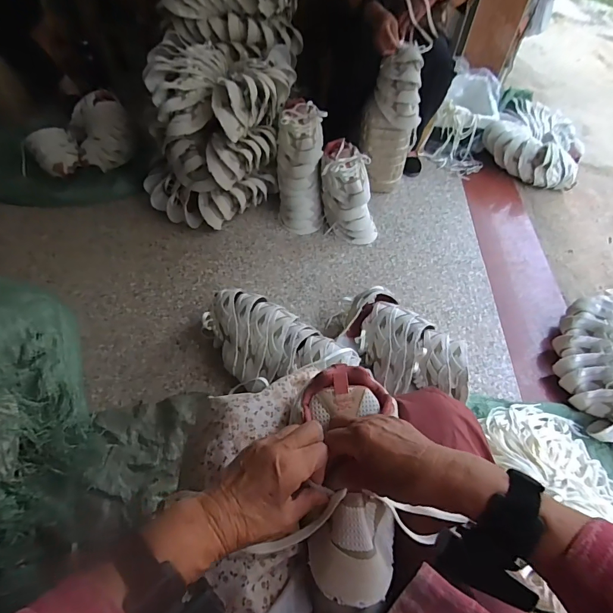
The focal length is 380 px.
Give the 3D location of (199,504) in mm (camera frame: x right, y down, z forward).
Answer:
(-87, 160, 308)

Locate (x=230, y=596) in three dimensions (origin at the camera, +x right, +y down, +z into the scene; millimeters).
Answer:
(-65, 247, 326)

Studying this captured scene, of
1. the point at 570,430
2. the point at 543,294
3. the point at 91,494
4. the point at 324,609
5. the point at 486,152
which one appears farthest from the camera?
the point at 486,152

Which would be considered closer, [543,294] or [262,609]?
[262,609]

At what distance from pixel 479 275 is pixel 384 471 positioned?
1031 mm

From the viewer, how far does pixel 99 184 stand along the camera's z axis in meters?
1.38

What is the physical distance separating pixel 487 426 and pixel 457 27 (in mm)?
1749

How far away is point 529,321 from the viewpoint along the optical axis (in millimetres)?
1148

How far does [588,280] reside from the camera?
1.26 m

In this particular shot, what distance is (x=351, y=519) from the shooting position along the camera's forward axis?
35.7 centimetres

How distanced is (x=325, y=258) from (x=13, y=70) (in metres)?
1.50

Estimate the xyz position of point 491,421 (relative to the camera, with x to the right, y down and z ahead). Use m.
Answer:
(0.412, 0.257, 0.851)

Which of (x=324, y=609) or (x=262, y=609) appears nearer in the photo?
(x=262, y=609)

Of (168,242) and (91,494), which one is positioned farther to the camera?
(168,242)

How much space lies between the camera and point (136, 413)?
86.5cm

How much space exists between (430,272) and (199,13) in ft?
3.80

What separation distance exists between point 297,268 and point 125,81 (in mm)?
1722

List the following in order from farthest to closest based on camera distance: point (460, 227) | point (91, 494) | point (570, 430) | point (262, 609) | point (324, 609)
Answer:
point (460, 227)
point (570, 430)
point (91, 494)
point (324, 609)
point (262, 609)

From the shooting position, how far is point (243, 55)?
137.8 centimetres

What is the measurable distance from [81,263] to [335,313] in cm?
77.6

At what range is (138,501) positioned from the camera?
0.72 meters

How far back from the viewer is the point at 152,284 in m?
1.11

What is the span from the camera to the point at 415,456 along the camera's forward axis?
31.0 centimetres
